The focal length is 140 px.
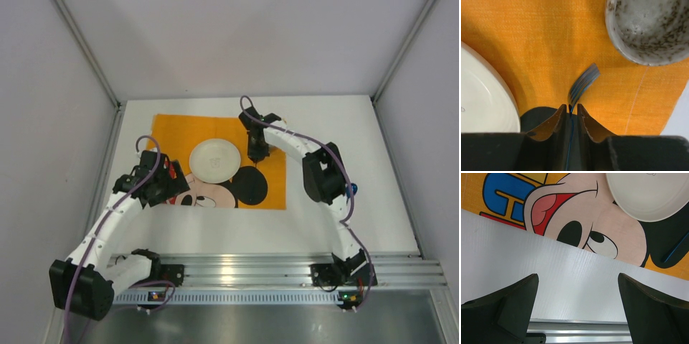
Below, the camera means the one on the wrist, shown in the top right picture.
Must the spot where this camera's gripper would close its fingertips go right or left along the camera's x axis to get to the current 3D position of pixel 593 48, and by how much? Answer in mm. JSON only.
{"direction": "right", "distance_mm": 21}

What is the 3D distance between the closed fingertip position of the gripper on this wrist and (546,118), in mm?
49

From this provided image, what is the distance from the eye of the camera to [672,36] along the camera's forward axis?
0.356 feet

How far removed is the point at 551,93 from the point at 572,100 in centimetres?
2.5

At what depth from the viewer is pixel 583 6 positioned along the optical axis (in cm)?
11.2

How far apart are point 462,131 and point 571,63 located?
187mm

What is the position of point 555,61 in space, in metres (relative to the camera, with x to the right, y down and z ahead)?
(-0.019, -0.025, 0.138)

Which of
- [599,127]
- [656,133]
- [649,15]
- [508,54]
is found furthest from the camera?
[656,133]

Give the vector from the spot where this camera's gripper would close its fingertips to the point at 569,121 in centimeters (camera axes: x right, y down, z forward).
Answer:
(-0.4, 2.4, 2.8)

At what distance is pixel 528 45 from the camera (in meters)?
0.130

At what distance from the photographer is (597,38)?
0.409 feet

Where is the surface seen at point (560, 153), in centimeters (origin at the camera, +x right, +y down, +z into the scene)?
(-0.8, 3.8, 7.8)

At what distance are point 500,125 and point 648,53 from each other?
0.189 metres

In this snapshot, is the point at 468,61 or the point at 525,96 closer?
the point at 468,61

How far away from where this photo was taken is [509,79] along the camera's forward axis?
0.492 feet

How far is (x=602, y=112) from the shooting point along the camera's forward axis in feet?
0.554

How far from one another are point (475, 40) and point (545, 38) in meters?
0.067

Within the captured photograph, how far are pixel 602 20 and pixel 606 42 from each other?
0.063ft

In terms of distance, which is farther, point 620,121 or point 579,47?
point 620,121

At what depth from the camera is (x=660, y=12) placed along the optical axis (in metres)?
0.109

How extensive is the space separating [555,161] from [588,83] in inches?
3.69

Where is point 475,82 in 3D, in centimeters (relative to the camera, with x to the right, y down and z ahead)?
(-10.9, -0.4, 15.0)

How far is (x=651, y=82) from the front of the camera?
14.5cm

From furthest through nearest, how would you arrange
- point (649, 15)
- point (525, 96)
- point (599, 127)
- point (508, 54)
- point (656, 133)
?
point (656, 133) > point (525, 96) > point (508, 54) > point (649, 15) > point (599, 127)

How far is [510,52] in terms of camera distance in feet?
0.441

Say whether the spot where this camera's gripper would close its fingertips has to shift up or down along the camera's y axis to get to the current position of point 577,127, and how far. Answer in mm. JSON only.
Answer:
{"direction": "down", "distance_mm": 34}

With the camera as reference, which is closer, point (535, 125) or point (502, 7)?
point (502, 7)
